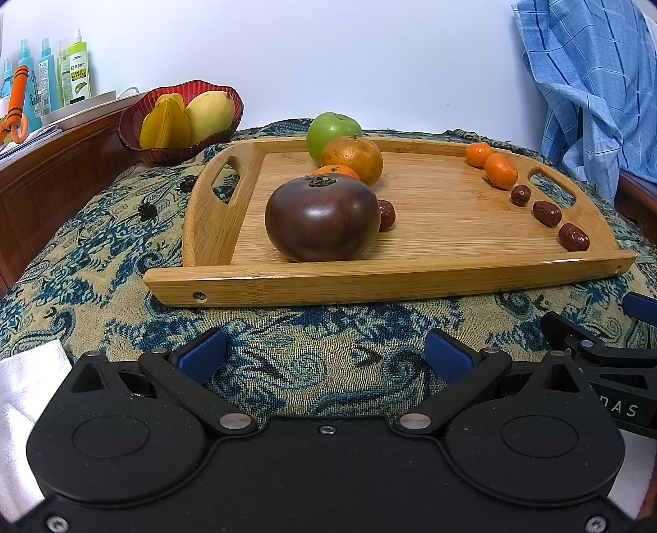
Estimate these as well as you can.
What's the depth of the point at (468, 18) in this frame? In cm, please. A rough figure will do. I'd estimate 50 cm.
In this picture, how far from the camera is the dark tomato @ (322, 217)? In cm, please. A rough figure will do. Its depth is about 15 cm.
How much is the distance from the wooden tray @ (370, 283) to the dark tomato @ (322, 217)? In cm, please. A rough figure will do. Close to 4 cm.
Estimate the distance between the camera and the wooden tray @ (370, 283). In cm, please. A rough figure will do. 16 cm, roughly.
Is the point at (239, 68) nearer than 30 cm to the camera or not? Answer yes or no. No.
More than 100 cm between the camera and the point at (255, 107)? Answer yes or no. No.
